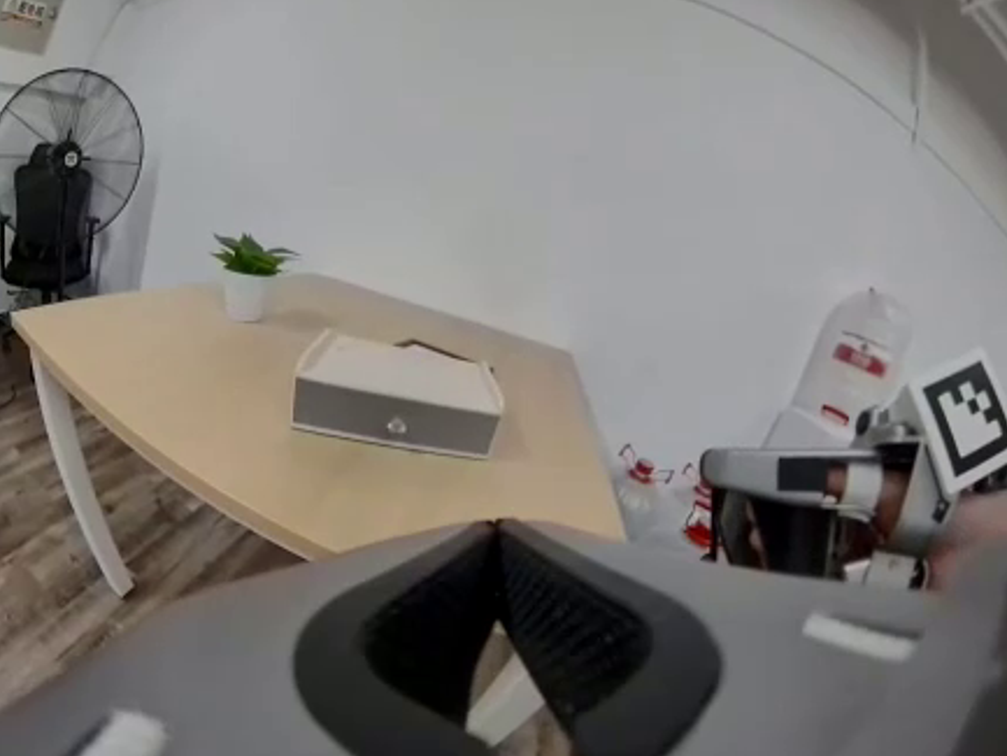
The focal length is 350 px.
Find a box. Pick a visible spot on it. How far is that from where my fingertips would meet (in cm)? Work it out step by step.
Where the fingertips would meet: at (505, 515), depth ≈ 11.0 cm
Box: at (412, 396), depth ≈ 38.8 cm
Forward = object depth - fingertip depth = 38.8 - 11.0 = 27.8 cm
Right of the fingertips ≈ -8.5 cm
Down from the fingertips ≈ -0.6 cm
Total distance = √(forward² + right² + down²) = √(27.8² + (-8.5)² + (-0.6)²) = 29.1 cm
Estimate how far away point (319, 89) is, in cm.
110.1
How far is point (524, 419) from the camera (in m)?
0.586
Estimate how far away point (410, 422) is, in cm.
39.4
